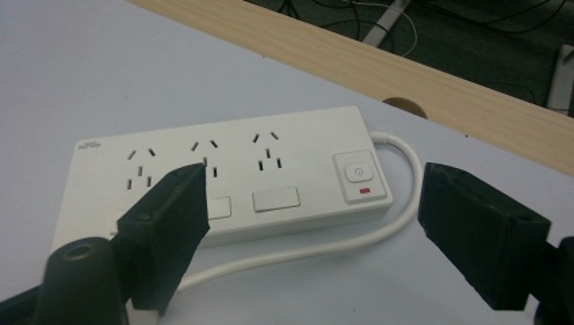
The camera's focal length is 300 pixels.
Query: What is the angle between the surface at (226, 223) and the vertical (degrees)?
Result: 87
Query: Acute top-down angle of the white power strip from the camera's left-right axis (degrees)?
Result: 10
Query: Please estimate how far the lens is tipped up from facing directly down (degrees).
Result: 31
